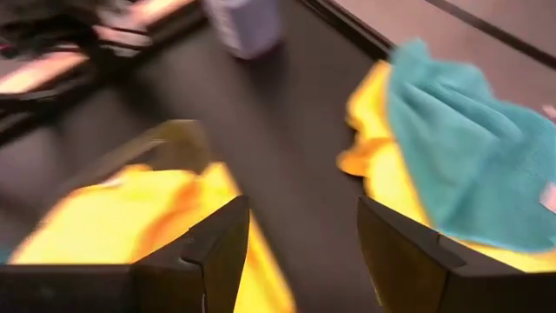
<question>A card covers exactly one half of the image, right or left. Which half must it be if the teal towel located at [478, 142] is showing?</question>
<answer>left</answer>
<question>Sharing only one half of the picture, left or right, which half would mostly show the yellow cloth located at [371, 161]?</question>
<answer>right</answer>
